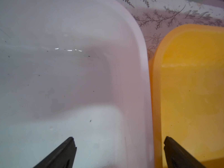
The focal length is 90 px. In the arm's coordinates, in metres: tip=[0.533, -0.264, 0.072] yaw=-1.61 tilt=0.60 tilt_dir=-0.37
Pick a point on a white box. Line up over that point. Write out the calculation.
White box: pixel (141, 58)
Spot straight below the gripper: (114, 124)
Gap right in the picture ≈ 0.014 m
Gap up in the picture ≈ 0.073 m
Picture right, in the arm's axes = (cos(yaw), sin(yaw)) = (cos(-1.61), sin(-1.61)) = (-0.039, -0.999)
Picture up, in the arm's axes = (-sin(yaw), cos(yaw)) = (0.999, -0.039)
Move = gap right × picture right + gap up × picture up = 0.014 × (-0.039, -0.999) + 0.073 × (0.999, -0.039) = (0.072, -0.017) m
Goal = tip + move = (0.533, -0.264) + (0.072, -0.017) = (0.605, -0.281) m
Length of the move = √(0.072² + (-0.017)²) = 0.074 m
Lined up before moving (within 0.02 m)? 0.074 ≥ 0.02, so no
